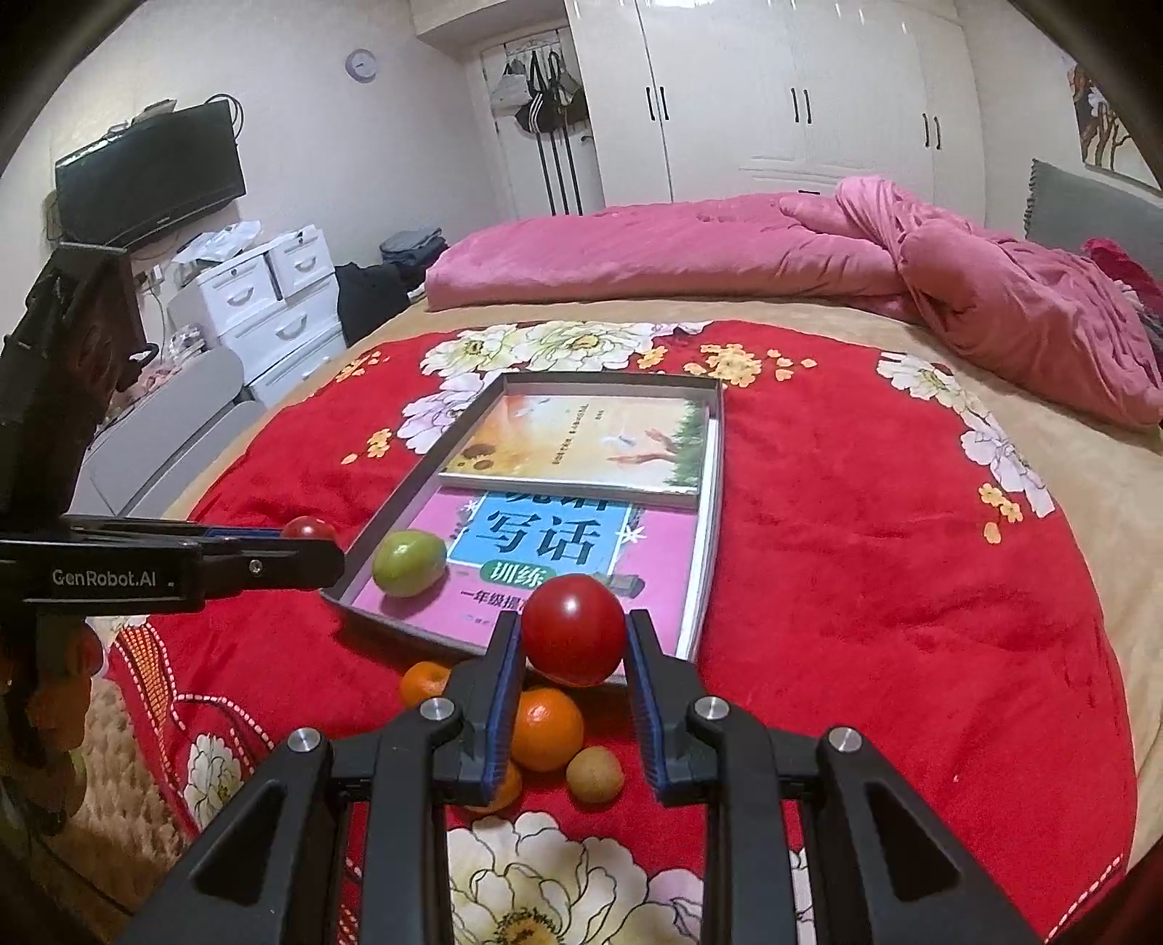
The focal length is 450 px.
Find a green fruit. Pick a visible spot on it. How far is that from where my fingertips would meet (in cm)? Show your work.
Where the fingertips would meet: pixel (580, 631), depth ≈ 12.9 cm
Green fruit: pixel (409, 559), depth ≈ 25.7 cm
Ahead = object depth - fingertip depth = 25.7 - 12.9 = 12.8 cm
Right of the fingertips ≈ -10.3 cm
Down from the fingertips ≈ -0.6 cm
Total distance = √(ahead² + right² + down²) = √(12.8² + (-10.3)² + (-0.6)²) = 16.4 cm
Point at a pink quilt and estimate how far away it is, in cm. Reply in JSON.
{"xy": [745, 251], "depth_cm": 62.5}
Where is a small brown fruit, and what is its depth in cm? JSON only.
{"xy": [595, 779], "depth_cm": 17.1}
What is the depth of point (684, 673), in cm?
9.1
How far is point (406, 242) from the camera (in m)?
1.926
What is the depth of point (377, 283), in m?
1.479
